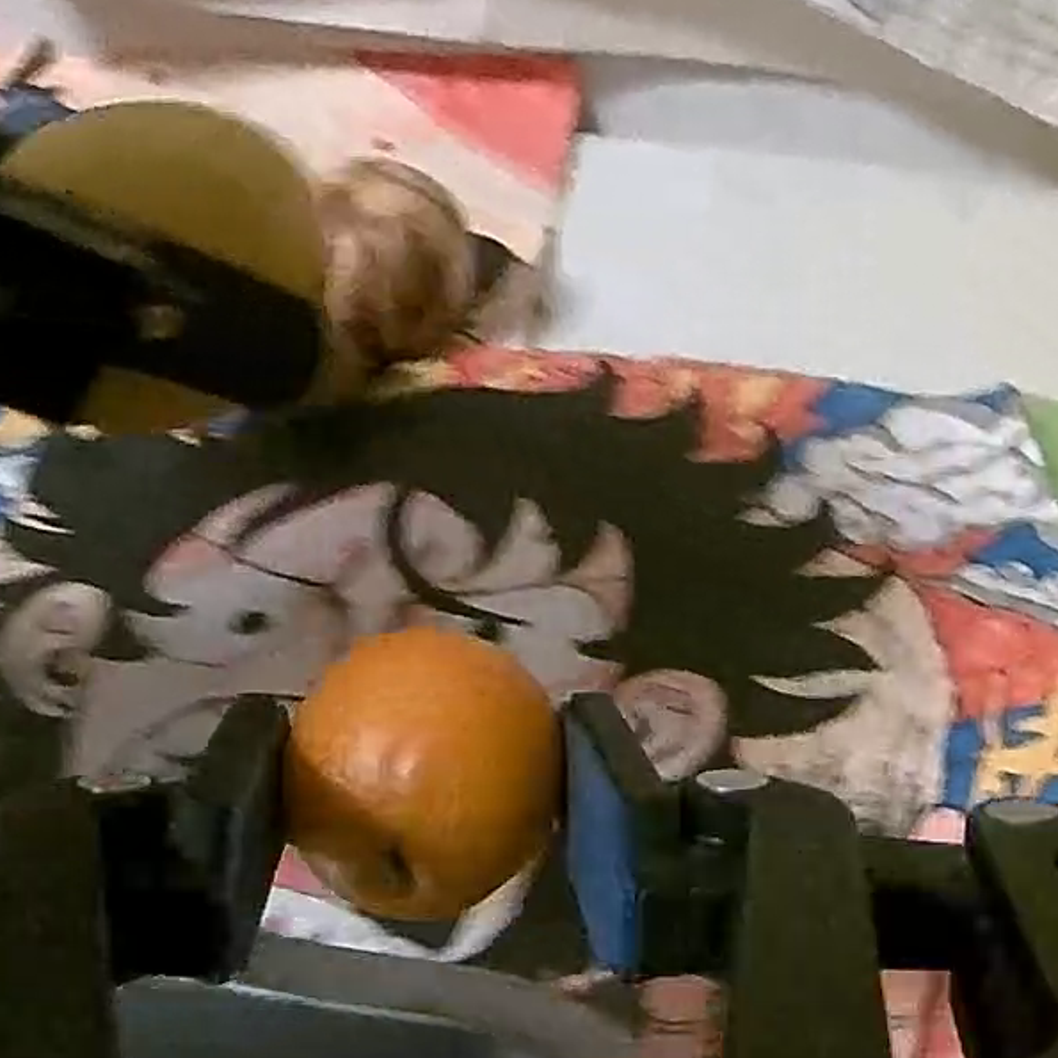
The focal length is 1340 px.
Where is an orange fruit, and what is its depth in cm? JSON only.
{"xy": [422, 751], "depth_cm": 12.9}
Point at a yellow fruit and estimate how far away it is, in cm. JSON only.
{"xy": [205, 180], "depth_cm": 20.2}
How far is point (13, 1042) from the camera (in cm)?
6.0
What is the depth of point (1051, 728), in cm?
20.8
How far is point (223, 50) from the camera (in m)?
0.47
